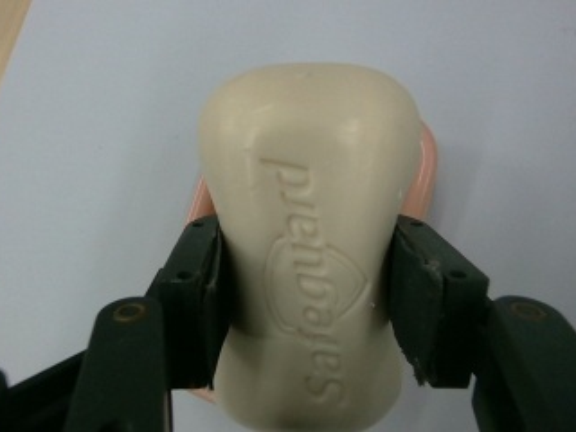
### Kindly provide the distance between the cream soap bar seen at [308, 224] and the point at [198, 31].
0.169 m

### Kindly provide the distance between the point at [429, 369] and the point at [470, 123].
0.122 m

### Kindly provide the distance between the point at [375, 247] and the point at [276, 269].
0.021 m

### Kindly provide the distance between the point at [171, 299] and the point at [261, 296].
0.019 m

### What's the z-distance of the point at [470, 123] from the camera?
0.161 m

### Say the depth of the cream soap bar seen at [308, 224].
0.075 m

### Please report the distance between the lens and the point at [429, 369].
0.071 m

### I need to know if the point at [276, 269] is closer than 0.03 m to the camera.
No

